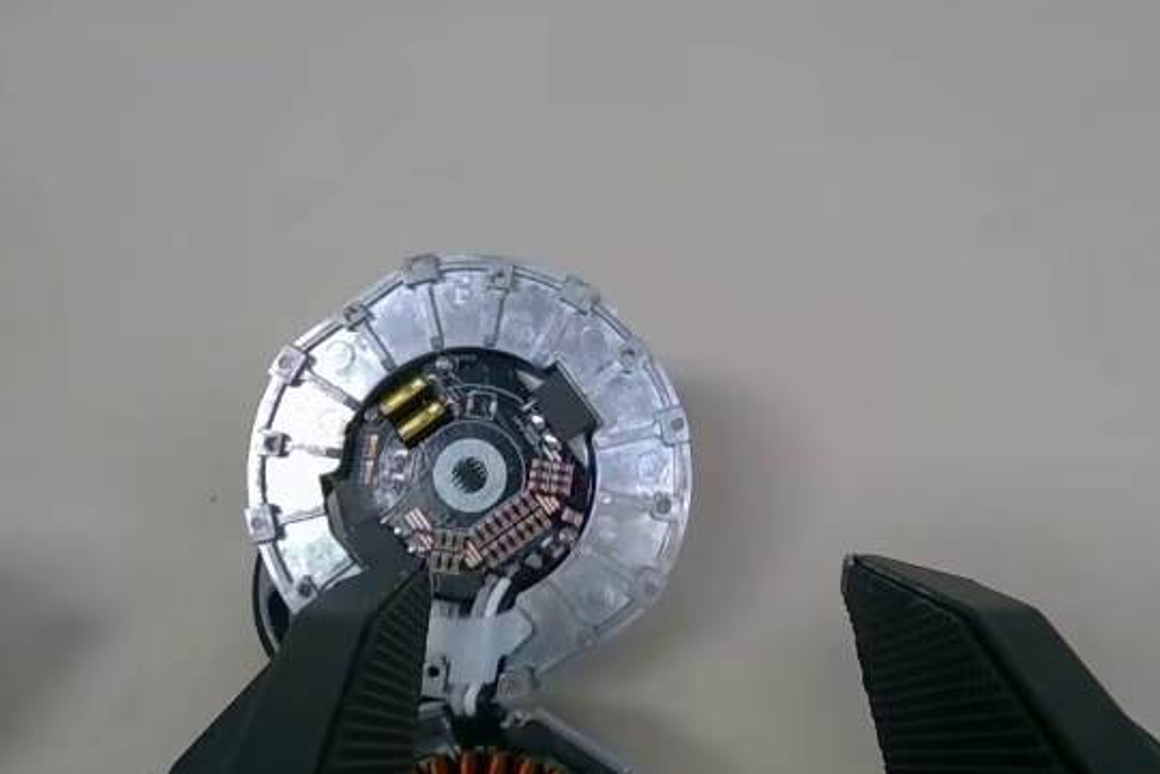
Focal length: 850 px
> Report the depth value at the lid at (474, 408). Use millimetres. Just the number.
170
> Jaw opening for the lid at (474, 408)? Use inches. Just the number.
3.4
